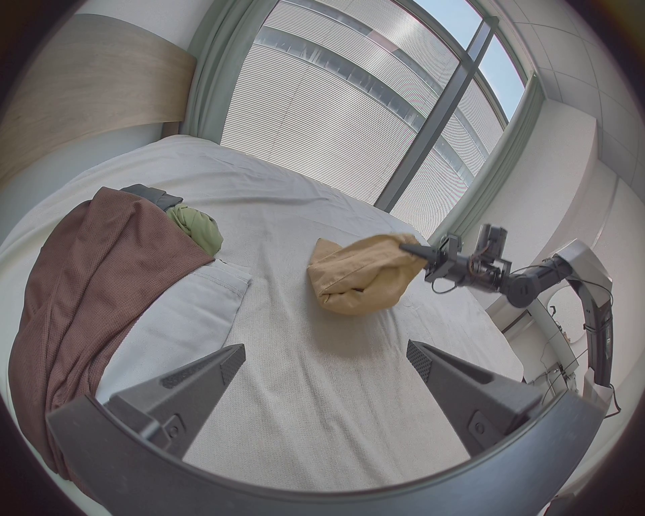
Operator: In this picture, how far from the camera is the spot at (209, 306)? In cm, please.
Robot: 18.8
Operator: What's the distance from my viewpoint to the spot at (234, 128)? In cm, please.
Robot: 86.8
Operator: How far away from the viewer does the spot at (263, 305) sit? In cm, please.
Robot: 25.8
